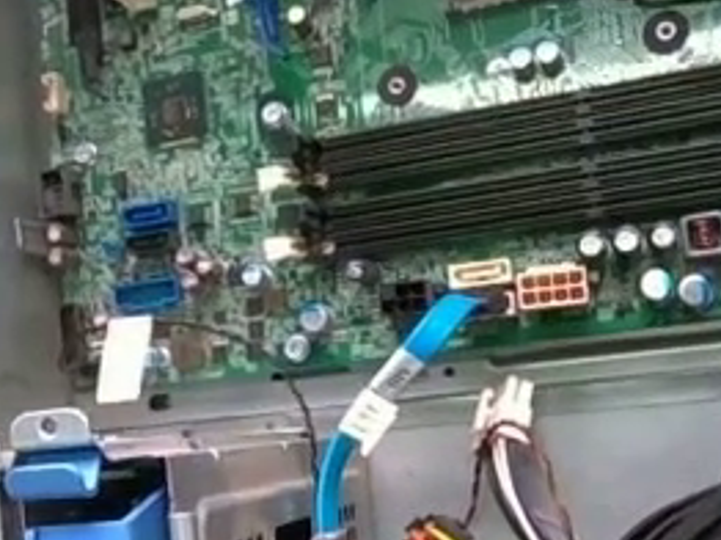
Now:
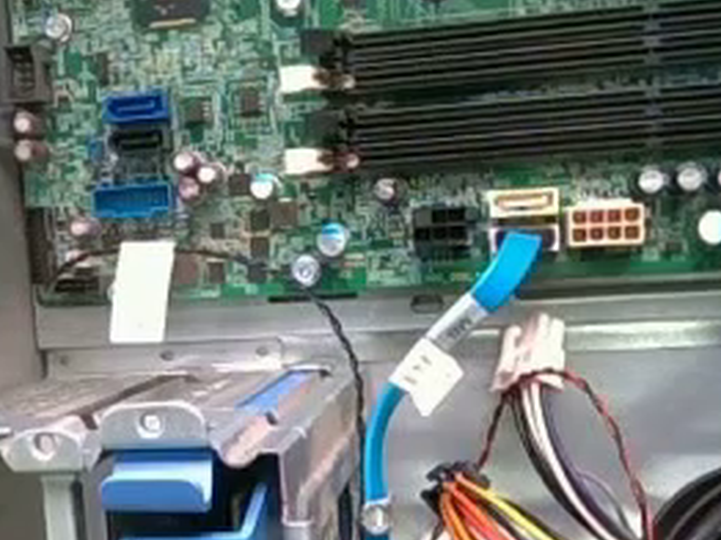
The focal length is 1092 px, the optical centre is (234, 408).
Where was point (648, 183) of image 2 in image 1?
[587, 248]
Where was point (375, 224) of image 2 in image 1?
[355, 303]
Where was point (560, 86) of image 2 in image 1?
[509, 169]
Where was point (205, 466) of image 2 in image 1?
[93, 463]
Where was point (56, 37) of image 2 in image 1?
[84, 162]
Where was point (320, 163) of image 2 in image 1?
[294, 250]
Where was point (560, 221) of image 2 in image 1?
[513, 288]
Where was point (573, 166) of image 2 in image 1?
[527, 239]
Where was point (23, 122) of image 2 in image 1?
[55, 233]
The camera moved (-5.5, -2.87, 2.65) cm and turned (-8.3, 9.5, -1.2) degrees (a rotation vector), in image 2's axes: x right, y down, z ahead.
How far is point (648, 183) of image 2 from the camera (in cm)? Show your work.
Match in image 1: (587, 248)
Lens distortion: small
Without the rotation = (587, 248) rotated by (8.3, -9.5, 1.2) degrees = (408, 97)
Disparity in x = 408 − 648 = -240 px
Pixels from centre = 408 − 234 = 174 px
Depth = (focal length × move right − pixels from centre × move ahead) ÷ disparity = (1092 × (-5.5) − 174 × 2.65) ÷ (-240) = (-6006 − 461.1) ÷ (-240) = -6467.1 ÷ (-240) = 26.9 cm
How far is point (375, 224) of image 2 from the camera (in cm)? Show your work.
Match in image 1: (355, 303)
Lens distortion: small
Without the rotation = (355, 303) rotated by (8.3, -9.5, 1.2) degrees = (178, 141)
Disparity in x = 178 − 375 = -197 px
Pixels from centre = 178 − 234 = -56 px
Depth = (focal length × move right − pixels from centre × move ahead) ÷ disparity = (1092 × (-5.5) − (-56) × 2.65) ÷ (-197) = (-6006 − (-148.4)) ÷ (-197) = -5857.6 ÷ (-197) = 29.7 cm
